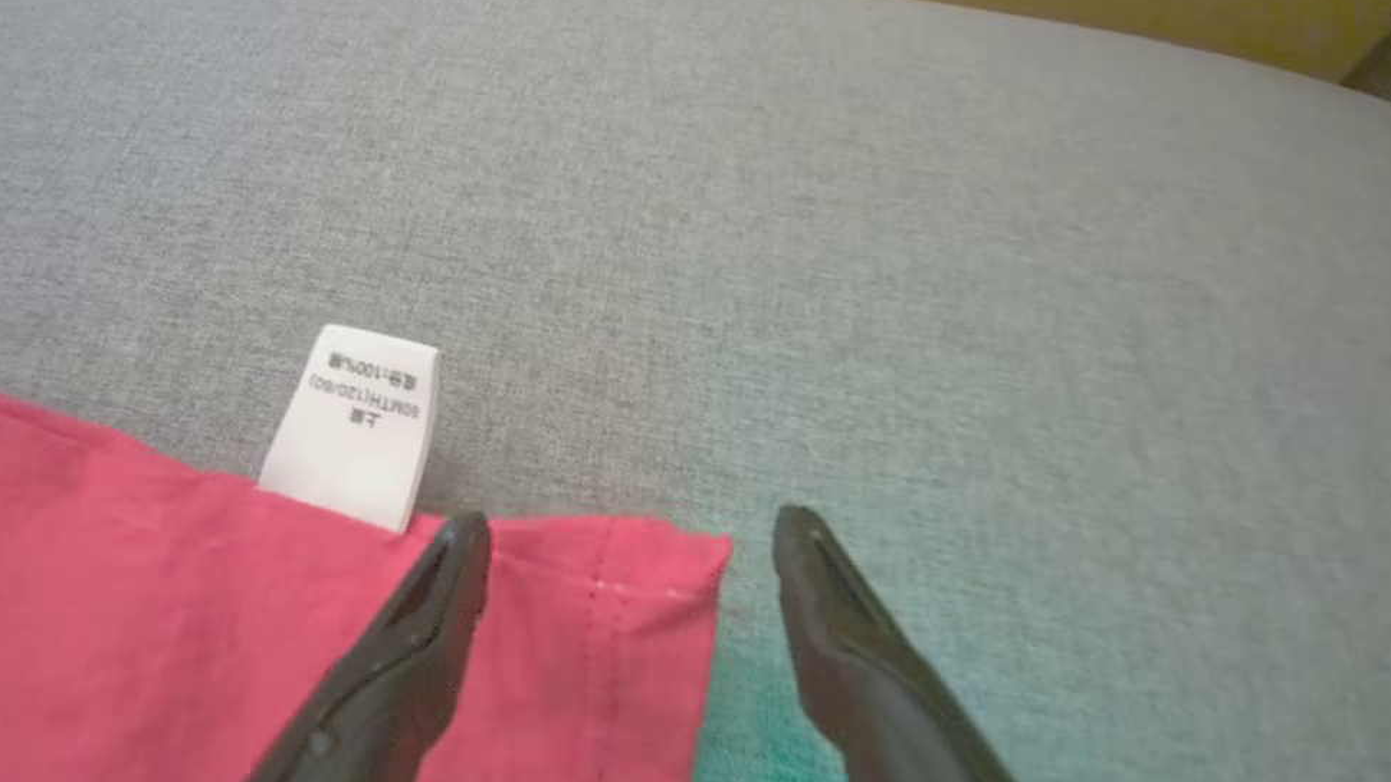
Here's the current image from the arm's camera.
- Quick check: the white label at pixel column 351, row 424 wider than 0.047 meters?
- Nope
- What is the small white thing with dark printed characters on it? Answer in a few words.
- A fabric care label
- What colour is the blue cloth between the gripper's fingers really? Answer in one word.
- Pink
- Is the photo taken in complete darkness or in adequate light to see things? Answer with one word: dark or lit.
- Lit
